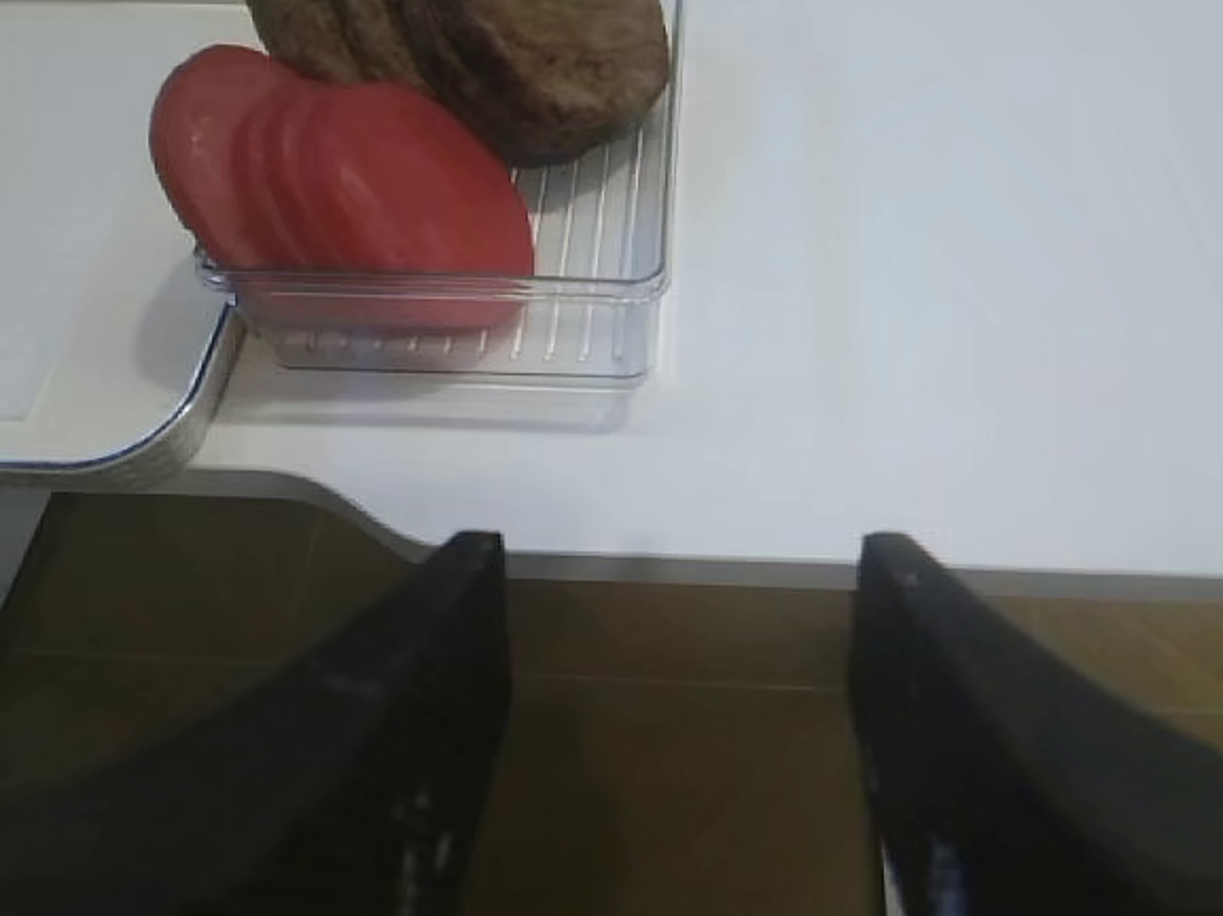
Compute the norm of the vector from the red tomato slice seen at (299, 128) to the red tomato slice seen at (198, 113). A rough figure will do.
About 3 cm apart.

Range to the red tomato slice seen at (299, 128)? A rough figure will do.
It's about 31 cm away.

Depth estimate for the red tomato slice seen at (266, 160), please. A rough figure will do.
Looks like 30 cm.

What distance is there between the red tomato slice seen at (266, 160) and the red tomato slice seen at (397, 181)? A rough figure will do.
I'd say 4 cm.

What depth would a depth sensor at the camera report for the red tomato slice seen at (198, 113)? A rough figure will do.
About 30 cm from the camera.

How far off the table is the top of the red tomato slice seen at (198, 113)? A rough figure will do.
It reaches 7 cm.

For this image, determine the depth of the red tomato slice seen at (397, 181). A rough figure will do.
Roughly 31 cm from the viewpoint.

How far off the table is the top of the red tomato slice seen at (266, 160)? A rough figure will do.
Its top is 6 cm up.

